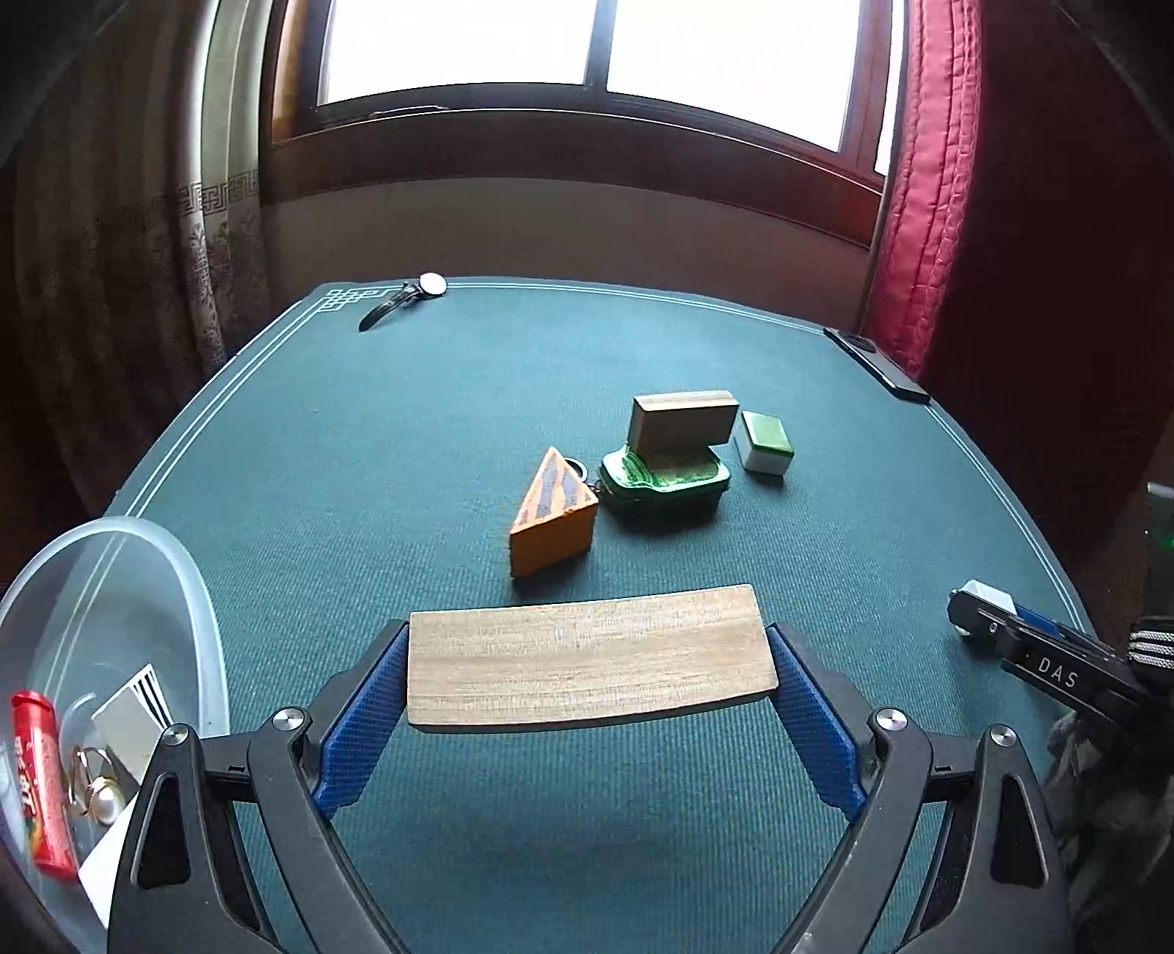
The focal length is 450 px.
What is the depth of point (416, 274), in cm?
63.1
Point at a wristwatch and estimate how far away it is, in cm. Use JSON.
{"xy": [412, 294], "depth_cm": 39.4}
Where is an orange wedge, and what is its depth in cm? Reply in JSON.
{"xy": [555, 514], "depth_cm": 17.9}
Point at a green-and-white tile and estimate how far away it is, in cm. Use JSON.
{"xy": [766, 439], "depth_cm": 25.8}
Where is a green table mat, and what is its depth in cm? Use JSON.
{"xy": [441, 439], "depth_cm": 25.4}
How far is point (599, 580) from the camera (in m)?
0.195
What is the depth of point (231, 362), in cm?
31.8
